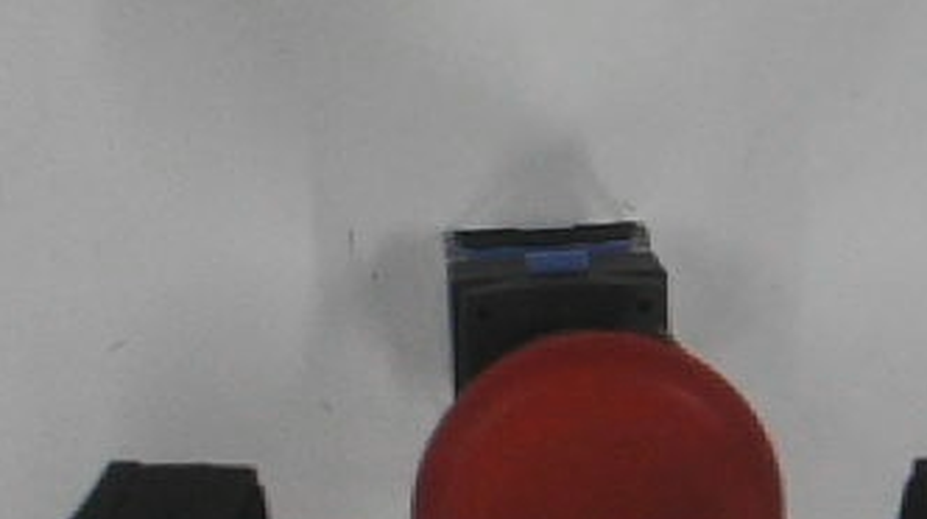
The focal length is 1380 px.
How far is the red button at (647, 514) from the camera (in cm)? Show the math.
True span ≈ 3.9 cm
Endpoints: (414, 514), (783, 514)
Span in the image = 783 - 414 = 369 px
Distance = focal length · true span / span in the image = 1380 · 3.9 / 369 = 14.6 cm
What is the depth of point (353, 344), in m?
0.21
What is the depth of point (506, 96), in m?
0.21
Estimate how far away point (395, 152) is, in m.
0.21
